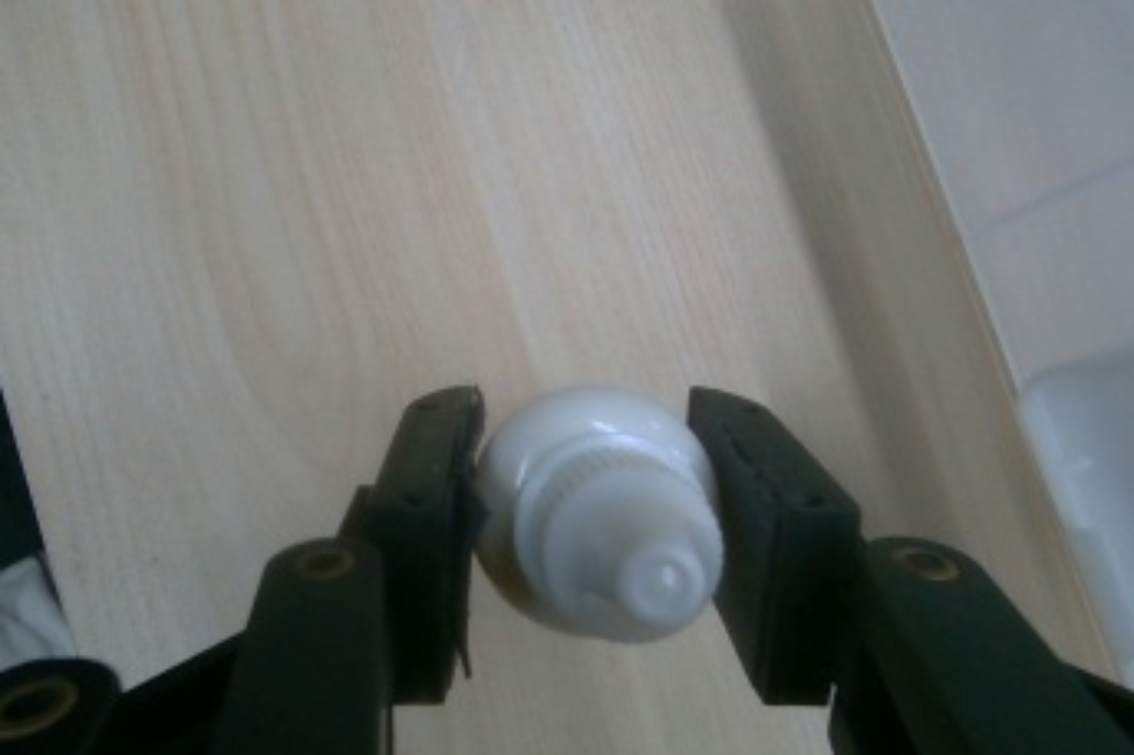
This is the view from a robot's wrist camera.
Q1. Can you estimate how wide the small bottle actually is?
A1. 2.6 centimetres.

Q2. Depth reading at the small bottle?
A2. 7.3 centimetres.

